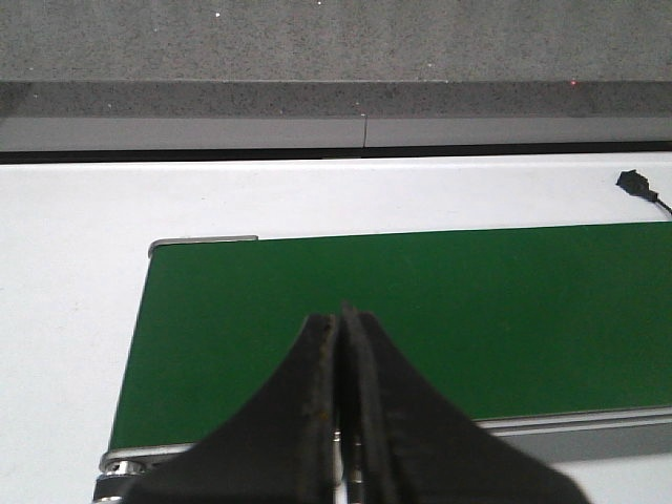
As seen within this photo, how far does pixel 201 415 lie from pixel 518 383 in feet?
0.609

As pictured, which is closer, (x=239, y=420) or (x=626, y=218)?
(x=239, y=420)

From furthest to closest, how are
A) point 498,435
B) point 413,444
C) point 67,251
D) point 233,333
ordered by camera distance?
1. point 67,251
2. point 233,333
3. point 498,435
4. point 413,444

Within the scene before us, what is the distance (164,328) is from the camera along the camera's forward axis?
330 millimetres

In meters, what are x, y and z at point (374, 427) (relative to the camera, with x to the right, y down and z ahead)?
(0.005, 0.028, 0.072)

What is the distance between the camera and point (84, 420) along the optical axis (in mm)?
352

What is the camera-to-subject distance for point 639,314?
349mm

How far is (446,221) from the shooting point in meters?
0.508

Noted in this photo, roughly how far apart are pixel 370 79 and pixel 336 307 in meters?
0.259

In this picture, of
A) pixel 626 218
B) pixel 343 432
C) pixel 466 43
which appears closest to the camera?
pixel 343 432

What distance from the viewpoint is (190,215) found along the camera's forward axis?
50.0cm

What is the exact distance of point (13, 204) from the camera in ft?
1.652

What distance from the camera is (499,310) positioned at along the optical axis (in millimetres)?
348

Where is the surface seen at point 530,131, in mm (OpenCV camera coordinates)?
(215, -107, 573)

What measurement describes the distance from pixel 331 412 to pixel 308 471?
21 mm

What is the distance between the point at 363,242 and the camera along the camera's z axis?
0.389 meters

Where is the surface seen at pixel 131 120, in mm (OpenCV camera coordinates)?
(-208, -110, 525)

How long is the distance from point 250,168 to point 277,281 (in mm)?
228

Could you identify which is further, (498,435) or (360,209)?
(360,209)

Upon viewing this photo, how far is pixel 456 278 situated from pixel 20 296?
349mm

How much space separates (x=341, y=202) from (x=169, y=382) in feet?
0.886

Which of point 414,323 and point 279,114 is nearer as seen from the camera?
point 414,323

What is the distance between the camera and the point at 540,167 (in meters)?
0.573
